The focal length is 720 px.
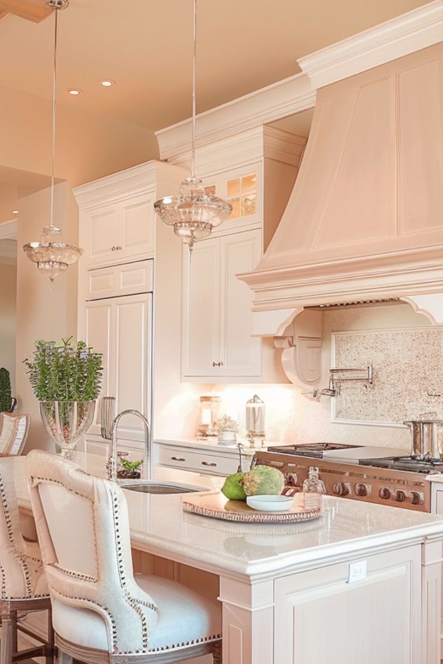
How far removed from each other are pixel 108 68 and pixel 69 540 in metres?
3.74

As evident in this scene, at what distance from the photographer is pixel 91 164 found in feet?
19.4

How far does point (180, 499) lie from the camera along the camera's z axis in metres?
2.73

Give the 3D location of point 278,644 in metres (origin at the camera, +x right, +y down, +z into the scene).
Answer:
(0.16, 0.85, 1.93)

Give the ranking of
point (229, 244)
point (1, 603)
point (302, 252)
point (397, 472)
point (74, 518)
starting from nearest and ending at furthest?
point (74, 518) → point (1, 603) → point (397, 472) → point (302, 252) → point (229, 244)

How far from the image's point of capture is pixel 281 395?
523 cm

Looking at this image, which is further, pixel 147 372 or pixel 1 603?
pixel 147 372

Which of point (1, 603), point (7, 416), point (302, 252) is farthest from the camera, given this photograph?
point (7, 416)

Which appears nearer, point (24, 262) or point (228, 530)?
point (228, 530)

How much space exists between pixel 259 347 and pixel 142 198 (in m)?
1.45

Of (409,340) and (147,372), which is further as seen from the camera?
(147,372)

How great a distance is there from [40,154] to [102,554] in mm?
4317

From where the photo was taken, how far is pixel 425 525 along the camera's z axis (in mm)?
2323

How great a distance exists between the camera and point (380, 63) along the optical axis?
4332mm

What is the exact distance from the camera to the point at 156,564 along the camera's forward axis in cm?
277

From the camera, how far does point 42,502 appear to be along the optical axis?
222cm

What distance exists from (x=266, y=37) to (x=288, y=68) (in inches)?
18.1

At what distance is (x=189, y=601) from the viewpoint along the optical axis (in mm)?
2157

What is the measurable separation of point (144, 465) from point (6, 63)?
3.01 m

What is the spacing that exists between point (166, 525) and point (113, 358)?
339 centimetres

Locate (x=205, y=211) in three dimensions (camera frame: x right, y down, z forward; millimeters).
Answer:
(-68, -502, 3069)

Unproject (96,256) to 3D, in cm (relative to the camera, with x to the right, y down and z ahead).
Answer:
(-101, -60, 577)

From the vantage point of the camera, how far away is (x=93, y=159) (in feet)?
19.5
